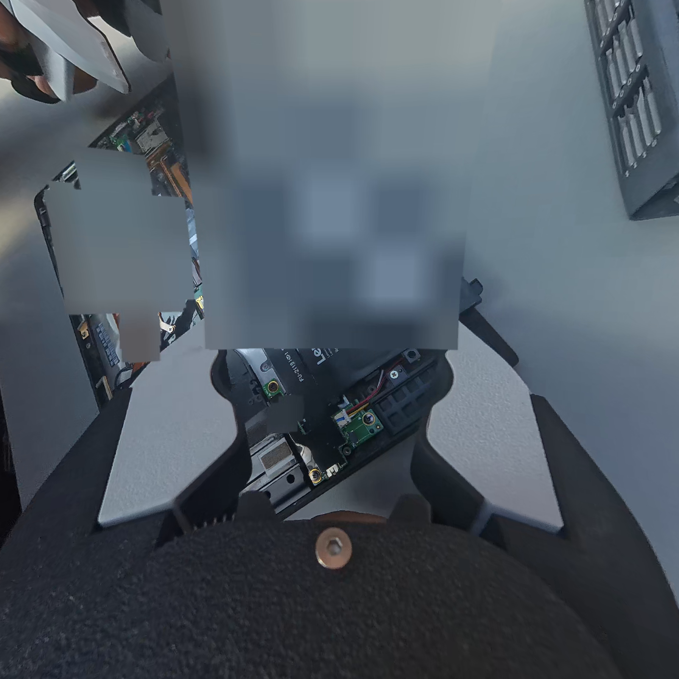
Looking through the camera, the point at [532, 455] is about 7 cm away.
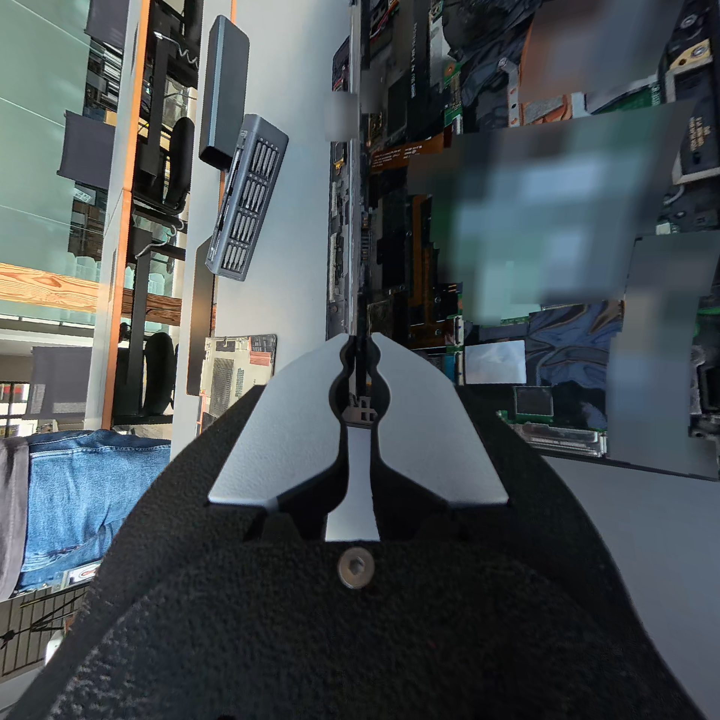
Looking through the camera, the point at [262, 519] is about 6 cm away.
